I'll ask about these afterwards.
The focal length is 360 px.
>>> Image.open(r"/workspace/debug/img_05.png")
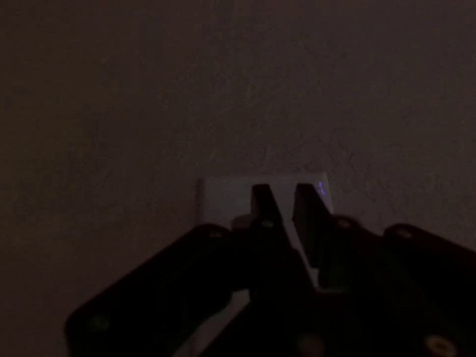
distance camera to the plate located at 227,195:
236 mm
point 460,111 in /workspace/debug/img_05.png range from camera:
256 mm
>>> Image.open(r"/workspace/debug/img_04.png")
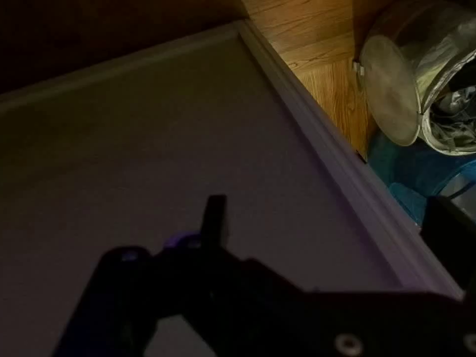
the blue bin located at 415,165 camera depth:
1633 mm
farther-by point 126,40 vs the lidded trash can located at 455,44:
212 mm
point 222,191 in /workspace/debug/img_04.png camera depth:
656 mm
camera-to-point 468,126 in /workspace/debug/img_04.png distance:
1330 mm
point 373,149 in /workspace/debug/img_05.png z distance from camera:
244 mm
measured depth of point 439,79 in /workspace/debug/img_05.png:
269 mm
